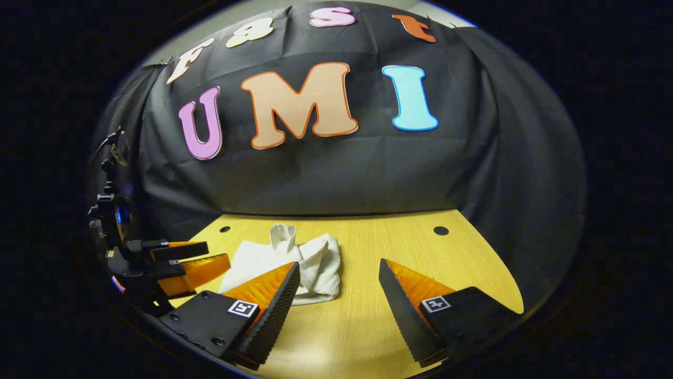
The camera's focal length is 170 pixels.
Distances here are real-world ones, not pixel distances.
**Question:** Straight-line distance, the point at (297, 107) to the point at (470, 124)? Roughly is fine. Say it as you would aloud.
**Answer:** Sixty-three centimetres.

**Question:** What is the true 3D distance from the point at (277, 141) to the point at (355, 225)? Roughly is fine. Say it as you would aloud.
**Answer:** Forty-four centimetres.

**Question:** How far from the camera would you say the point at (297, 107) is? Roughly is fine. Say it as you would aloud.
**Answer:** Forty-eight centimetres.

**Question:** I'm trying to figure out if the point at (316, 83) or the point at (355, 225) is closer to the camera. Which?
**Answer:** The point at (316, 83).

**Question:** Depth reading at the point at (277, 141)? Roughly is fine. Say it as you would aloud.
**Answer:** Fifty-three centimetres.

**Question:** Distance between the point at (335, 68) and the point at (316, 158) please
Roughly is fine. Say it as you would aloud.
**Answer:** Thirty-seven centimetres.

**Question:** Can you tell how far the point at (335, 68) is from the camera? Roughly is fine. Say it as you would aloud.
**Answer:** Forty-two centimetres.

